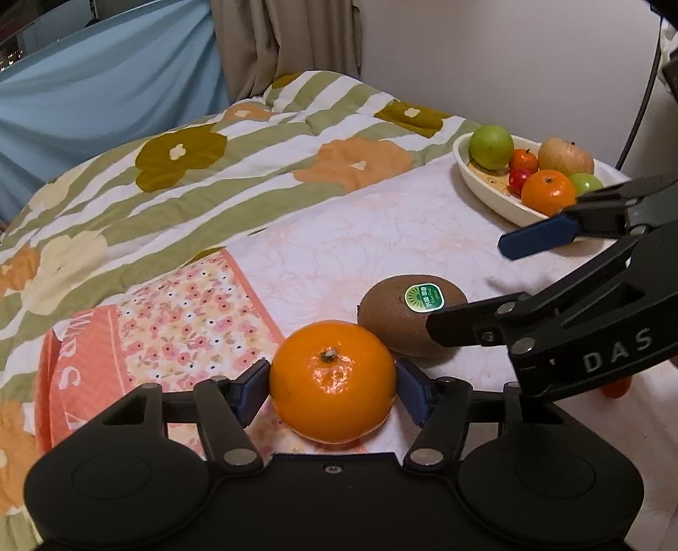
(1) Turn the picture a full 360 degrees. Is the red fruit at (516, 176) now to the left or right of the orange at (333, 374)?
Solution: Right.
(2) Would the horizontal pixel coordinate of the centre be larger than that of the red fruit at (516, 176)?
Solution: No.
(3) If the red fruit at (516, 176) were put where the orange at (333, 374) is and the orange at (333, 374) where the red fruit at (516, 176) is, would the orange at (333, 374) be moving toward the camera?
Solution: No.
(4) Suppose the bowl at (488, 186) gets bumped leftward in the photo. Does that move it toward the centre?
Solution: Yes.
(5) To centre the bowl at (488, 186) in the photo, should the camera be panned left or right?
Solution: Right.
(6) If a sonar at the camera pinged, whose echo would come back last, the orange at (333, 374) or the red fruit at (516, 176)?
Solution: The red fruit.
